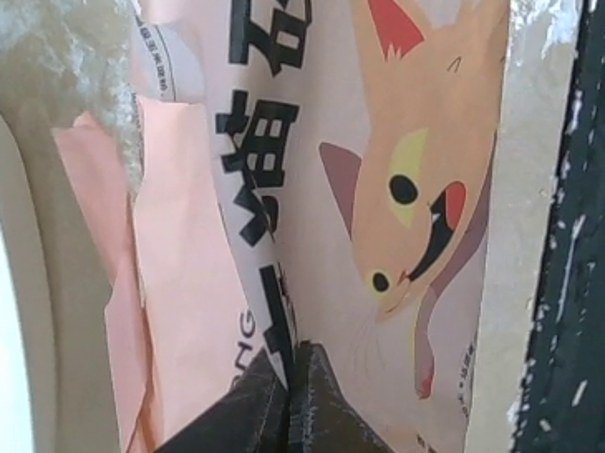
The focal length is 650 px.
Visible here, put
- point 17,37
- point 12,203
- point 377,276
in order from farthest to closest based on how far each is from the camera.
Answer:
1. point 17,37
2. point 12,203
3. point 377,276

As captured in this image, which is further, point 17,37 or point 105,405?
point 105,405

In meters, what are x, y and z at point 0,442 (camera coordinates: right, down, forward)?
(-0.149, 0.107, 0.321)

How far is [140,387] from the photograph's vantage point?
0.189 meters

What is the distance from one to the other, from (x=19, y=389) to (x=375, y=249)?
0.145 metres

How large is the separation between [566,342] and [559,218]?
0.196 feet

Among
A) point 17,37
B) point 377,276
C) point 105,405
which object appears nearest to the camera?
point 377,276

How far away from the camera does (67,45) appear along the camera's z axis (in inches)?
10.97

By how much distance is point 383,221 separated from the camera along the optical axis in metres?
0.165

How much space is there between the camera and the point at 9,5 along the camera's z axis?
0.907 ft

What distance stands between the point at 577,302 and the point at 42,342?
9.14 inches

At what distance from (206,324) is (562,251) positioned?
0.594ft

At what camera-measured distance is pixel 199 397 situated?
17.2 centimetres

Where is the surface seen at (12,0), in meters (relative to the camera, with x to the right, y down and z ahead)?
(-0.121, -0.094, 0.276)

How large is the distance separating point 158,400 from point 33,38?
0.175 meters

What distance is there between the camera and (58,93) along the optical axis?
283 mm

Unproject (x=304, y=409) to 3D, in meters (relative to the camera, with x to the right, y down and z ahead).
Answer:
(0.000, 0.028, 0.100)

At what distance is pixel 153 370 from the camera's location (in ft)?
0.611

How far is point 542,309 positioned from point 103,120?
21.4 centimetres

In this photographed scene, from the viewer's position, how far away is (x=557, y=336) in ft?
0.962

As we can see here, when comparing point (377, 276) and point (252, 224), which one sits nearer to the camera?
point (252, 224)

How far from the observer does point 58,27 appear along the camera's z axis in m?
0.277
